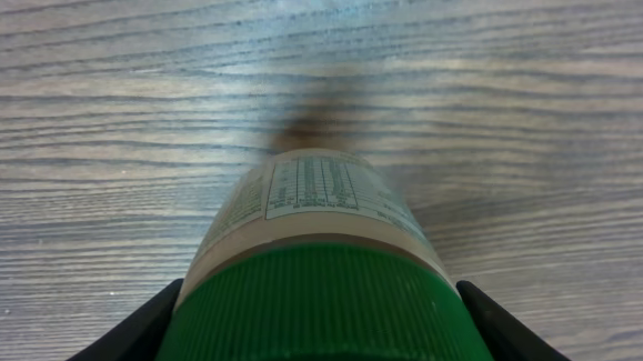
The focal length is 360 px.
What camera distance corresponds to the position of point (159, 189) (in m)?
0.184

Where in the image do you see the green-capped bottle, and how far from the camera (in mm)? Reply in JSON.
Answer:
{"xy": [314, 206], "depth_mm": 80}

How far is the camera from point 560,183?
0.629 ft

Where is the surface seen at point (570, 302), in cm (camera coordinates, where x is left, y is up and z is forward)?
(-14.8, -7.3, 21.4)

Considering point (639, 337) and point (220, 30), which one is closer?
point (220, 30)

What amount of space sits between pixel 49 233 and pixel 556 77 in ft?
0.892

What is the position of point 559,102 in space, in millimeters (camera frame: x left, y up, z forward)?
(-119, 39, 179)

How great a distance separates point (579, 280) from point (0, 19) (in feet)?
1.068

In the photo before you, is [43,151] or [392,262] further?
[43,151]

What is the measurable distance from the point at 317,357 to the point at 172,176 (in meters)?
0.154

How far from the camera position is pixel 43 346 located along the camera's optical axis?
0.210 m

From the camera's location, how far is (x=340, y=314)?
55 millimetres

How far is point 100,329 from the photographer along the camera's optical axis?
0.208m

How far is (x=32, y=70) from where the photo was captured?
165 mm

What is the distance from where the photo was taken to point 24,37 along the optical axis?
0.161 metres

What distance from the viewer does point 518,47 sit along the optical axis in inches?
6.70

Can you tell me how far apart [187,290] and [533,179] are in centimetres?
18.4

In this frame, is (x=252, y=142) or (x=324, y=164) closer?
(x=324, y=164)
